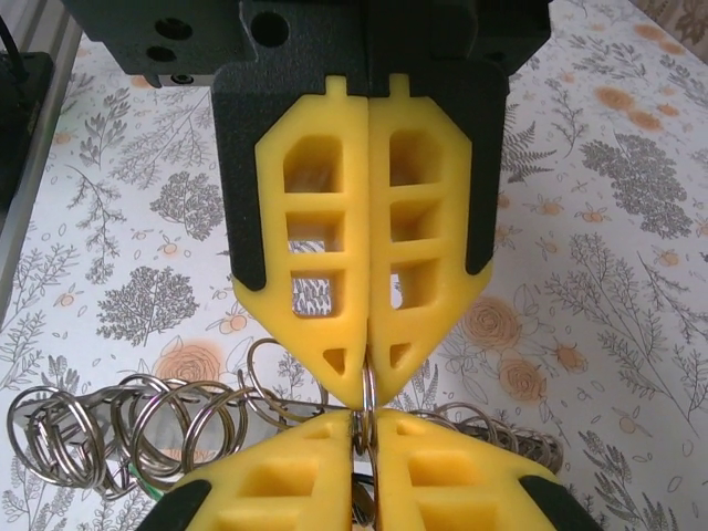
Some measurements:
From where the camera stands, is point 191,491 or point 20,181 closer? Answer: Point 191,491.
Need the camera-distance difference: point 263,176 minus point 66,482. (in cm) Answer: -13.3 centimeters.
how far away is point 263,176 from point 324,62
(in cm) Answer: 2.2 centimeters.
